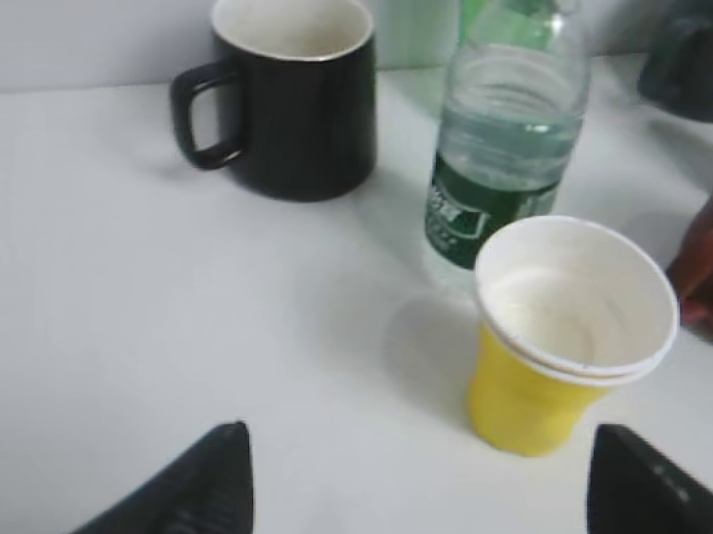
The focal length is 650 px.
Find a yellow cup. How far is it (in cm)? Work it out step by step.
Location: (562, 331)
Edges: (569, 436), (580, 220)
Size in the image = √((580 - 569)² + (436 - 220)²) = 216 px
Actual size ≈ 8.7 cm
Depth = focal length × actual size / size in the image = 650 × 8.7 / 216 = 26.2 cm
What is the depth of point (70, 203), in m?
0.346
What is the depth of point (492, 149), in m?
0.261
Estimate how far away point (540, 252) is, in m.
0.254
